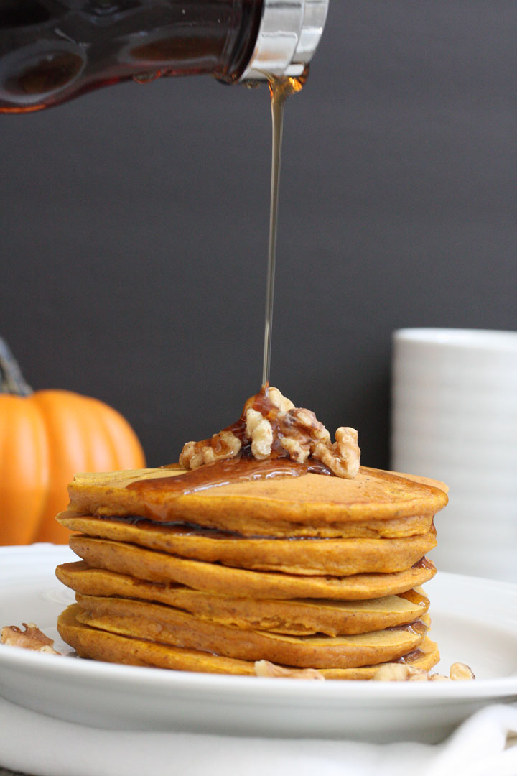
- measured distance the golden pancake located at (191, 657) to pixel (92, 552) (centimetres): 4
- closest between the golden pancake located at (191, 657) and the syrup drizzle located at (278, 103): golden pancake
- distance camera to the top pancake located at (263, 501) (centimetres): 35
- sensor-to-stack of pancakes located at (252, 573) distance (centimetres): 35
- pixel (92, 552) depth (from camera) (centimetres): 38
- point-to-point distance the top pancake located at (263, 501)–the stack of pancakes located at (252, 573) (centimetres): 2
- depth at pixel (184, 57) (centimetres): 40
- pixel (333, 449) observed depth (centimetres): 40
